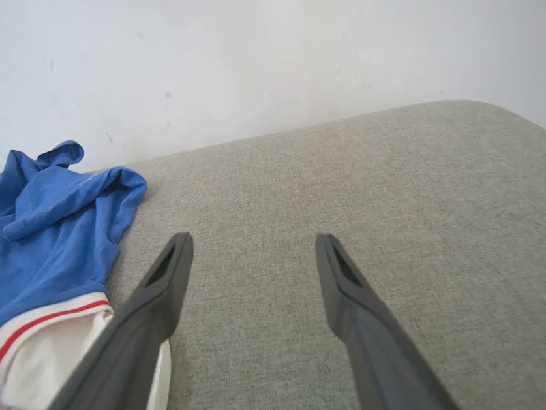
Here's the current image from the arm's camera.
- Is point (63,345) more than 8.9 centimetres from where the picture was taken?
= Yes
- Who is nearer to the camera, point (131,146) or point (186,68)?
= point (186,68)
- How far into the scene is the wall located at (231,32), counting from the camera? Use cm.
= 44.5
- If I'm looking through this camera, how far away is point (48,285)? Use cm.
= 21.1
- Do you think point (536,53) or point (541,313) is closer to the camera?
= point (541,313)
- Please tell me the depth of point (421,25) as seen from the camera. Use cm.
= 45.2
